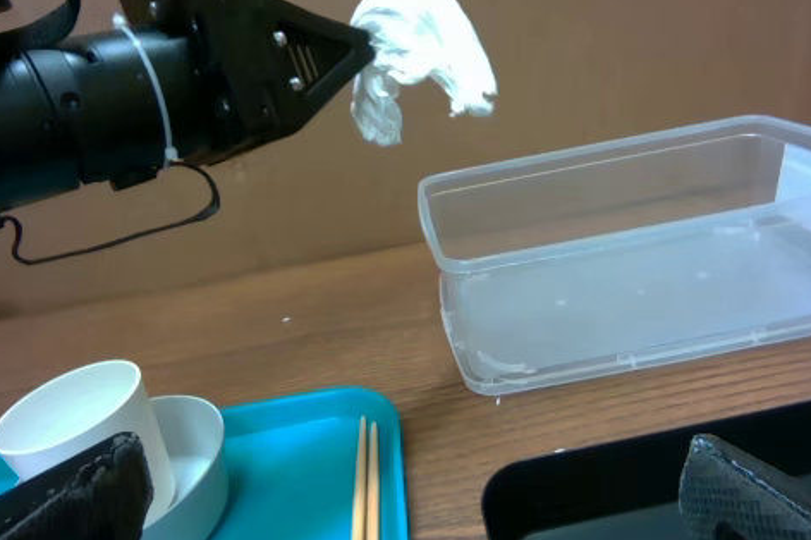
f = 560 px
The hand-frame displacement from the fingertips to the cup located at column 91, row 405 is 18.2 cm to the left, 13.3 cm down and 17.7 cm forward.
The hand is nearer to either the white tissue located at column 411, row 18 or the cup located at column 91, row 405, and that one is the white tissue.
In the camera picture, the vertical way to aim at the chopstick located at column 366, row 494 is down.
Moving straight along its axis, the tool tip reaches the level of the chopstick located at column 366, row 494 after 16.2 cm.
